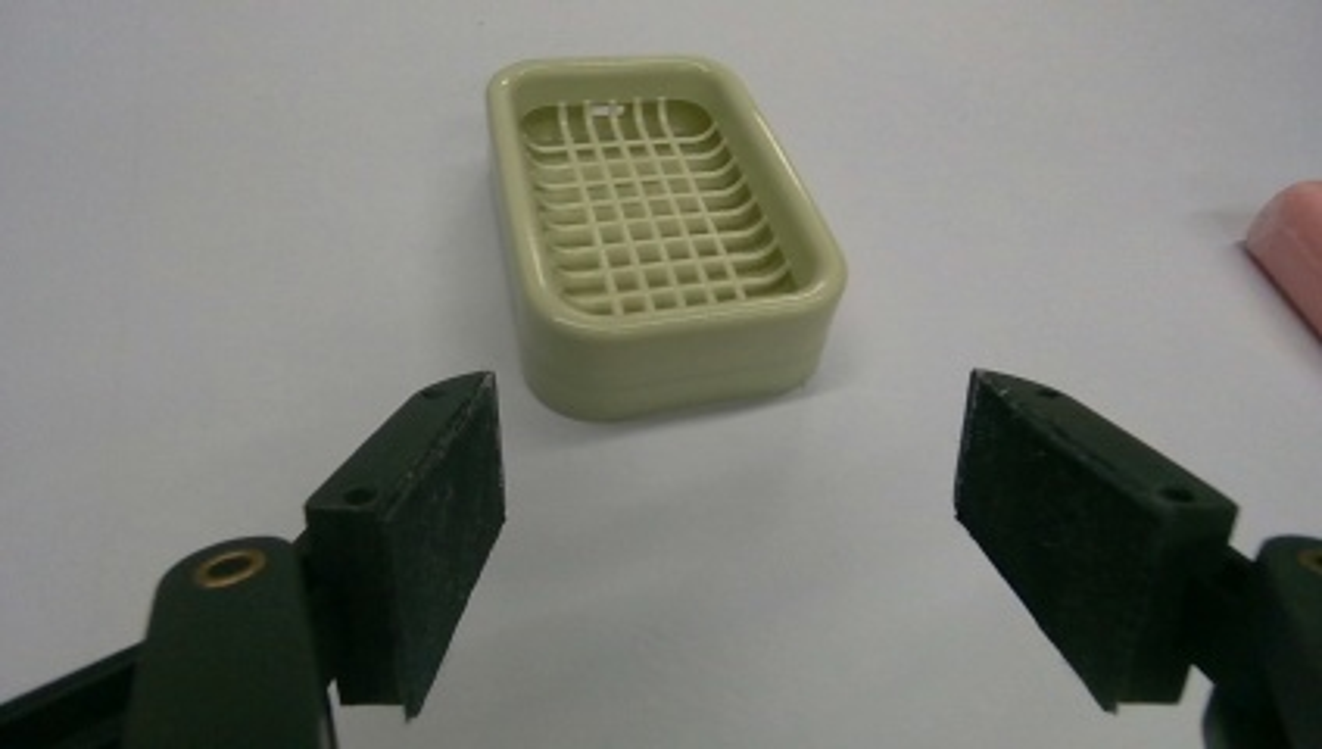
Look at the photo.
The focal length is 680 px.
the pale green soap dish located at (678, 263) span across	0.085 m
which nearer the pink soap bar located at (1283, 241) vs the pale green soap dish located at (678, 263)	The pale green soap dish
